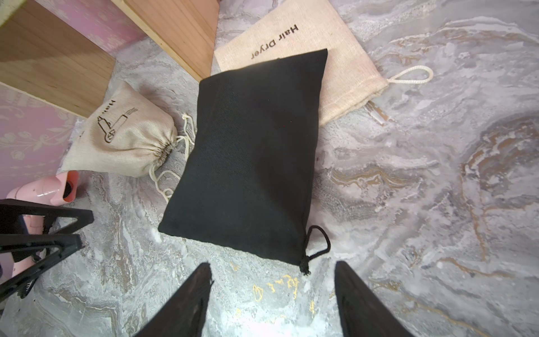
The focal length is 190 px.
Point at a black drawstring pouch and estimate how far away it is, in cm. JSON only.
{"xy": [240, 202], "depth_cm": 19.1}
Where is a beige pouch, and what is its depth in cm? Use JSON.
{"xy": [304, 26], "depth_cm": 30.8}
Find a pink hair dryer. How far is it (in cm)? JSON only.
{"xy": [53, 191], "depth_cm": 40.5}
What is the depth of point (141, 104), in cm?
35.0
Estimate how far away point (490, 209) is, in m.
0.167
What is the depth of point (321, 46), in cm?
28.2
